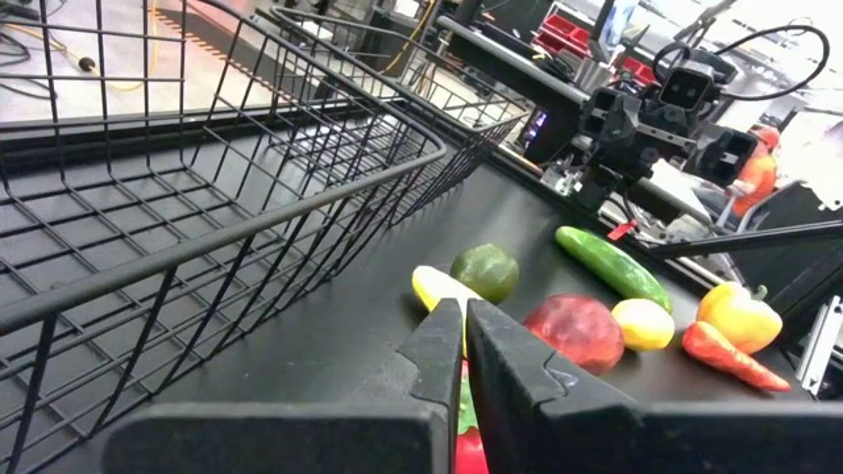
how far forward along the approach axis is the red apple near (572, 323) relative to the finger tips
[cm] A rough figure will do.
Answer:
18 cm forward.
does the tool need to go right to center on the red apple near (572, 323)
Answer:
yes
